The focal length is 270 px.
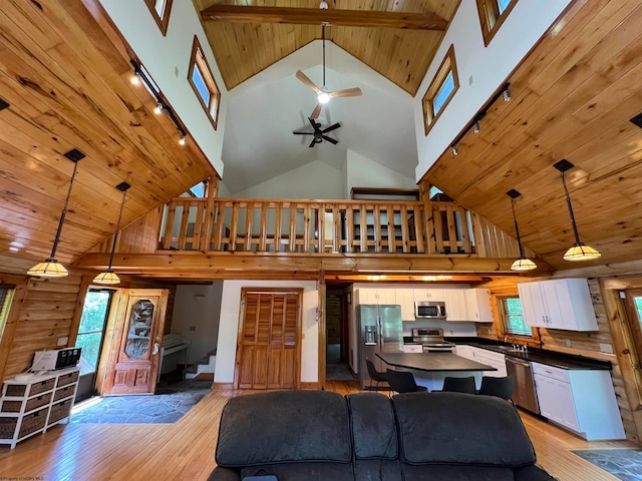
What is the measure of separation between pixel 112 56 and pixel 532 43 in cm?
341

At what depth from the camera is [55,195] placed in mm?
2896

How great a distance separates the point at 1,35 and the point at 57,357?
12.9 ft

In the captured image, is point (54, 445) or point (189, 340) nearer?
point (54, 445)

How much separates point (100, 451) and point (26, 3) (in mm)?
4284

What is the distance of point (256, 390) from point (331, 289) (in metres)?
4.08

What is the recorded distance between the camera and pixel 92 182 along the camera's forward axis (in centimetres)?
303

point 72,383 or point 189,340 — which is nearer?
point 72,383

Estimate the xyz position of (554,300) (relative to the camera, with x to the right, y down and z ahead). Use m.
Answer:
(3.57, 0.91, 4.18)

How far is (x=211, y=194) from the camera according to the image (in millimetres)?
4367

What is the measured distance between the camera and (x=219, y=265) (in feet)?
13.6

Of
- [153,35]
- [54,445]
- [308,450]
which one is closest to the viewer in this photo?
[308,450]

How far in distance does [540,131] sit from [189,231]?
221 inches

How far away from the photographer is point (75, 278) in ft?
14.0

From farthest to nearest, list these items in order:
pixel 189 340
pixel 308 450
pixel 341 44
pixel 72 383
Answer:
pixel 189 340 → pixel 341 44 → pixel 72 383 → pixel 308 450

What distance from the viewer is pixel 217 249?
4.09 m

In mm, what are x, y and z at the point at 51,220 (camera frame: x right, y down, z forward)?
(-3099, -225, 3139)

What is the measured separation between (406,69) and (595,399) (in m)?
5.56

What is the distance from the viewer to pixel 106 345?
209 inches

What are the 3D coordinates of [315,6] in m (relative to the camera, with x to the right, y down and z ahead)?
(-0.09, -3.64, 4.23)

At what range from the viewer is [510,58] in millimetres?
2512

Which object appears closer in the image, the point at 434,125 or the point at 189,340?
the point at 434,125

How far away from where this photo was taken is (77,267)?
4.02 metres
